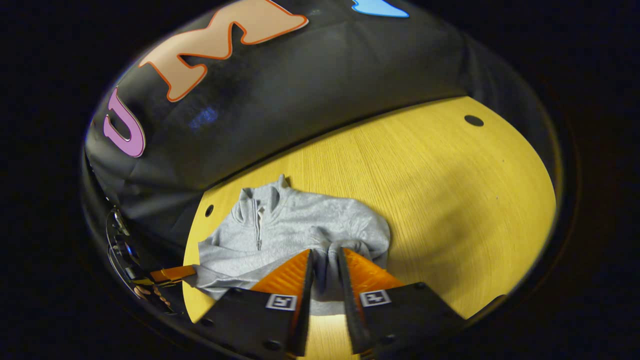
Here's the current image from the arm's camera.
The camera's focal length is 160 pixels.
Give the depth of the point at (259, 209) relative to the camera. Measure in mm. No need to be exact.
345
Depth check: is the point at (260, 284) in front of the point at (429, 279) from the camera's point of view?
Yes
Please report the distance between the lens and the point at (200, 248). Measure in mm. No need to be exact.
313
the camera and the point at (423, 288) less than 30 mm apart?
No
